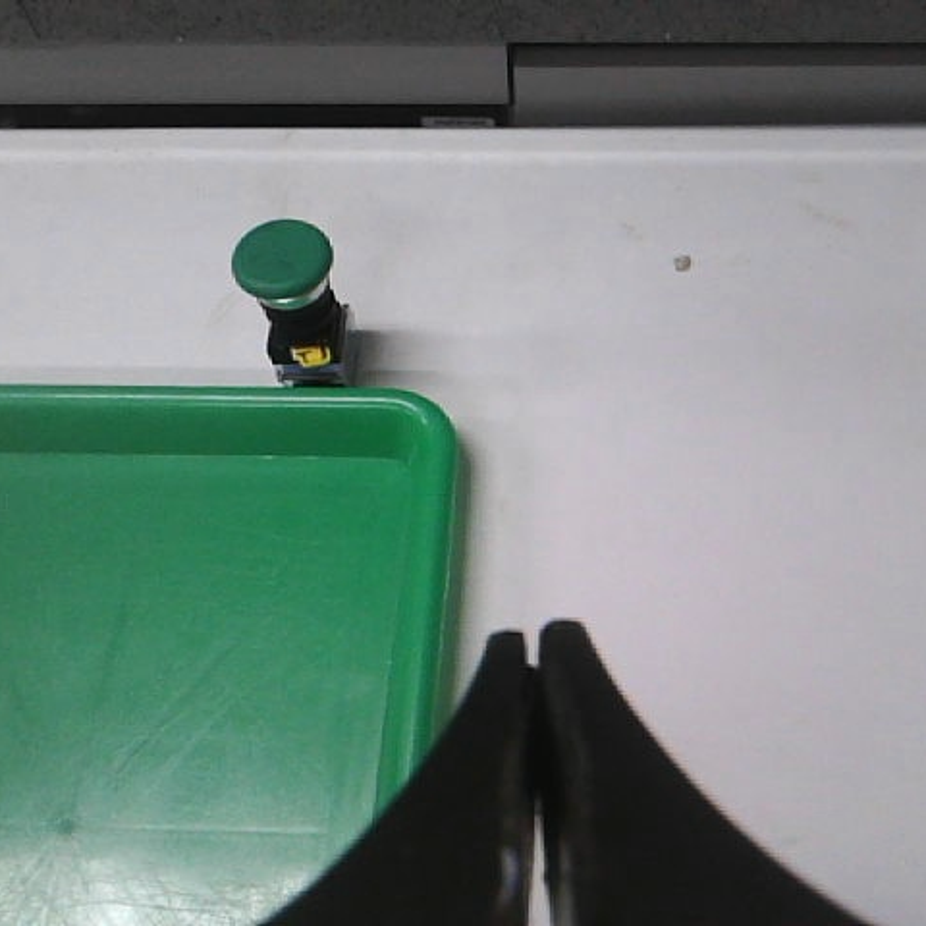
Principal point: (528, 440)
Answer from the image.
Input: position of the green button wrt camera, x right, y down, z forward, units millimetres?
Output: (-93, -69, 362)
